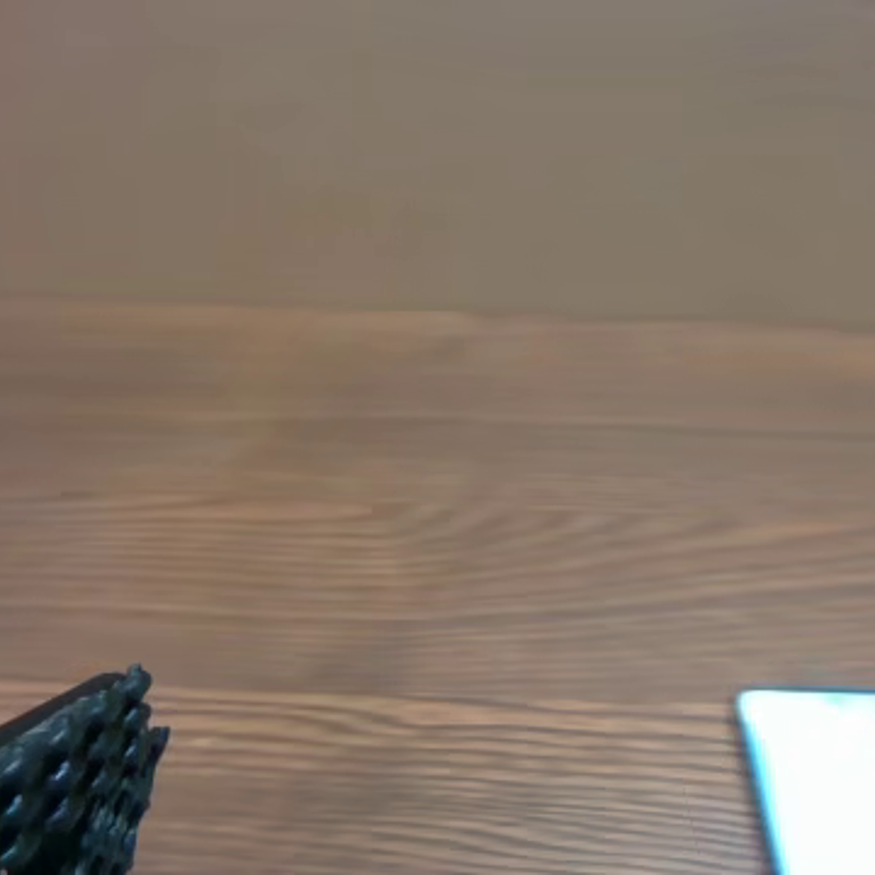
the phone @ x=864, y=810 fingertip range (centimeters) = 22.7
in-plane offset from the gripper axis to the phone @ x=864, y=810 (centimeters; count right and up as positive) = (11.5, -15.9)
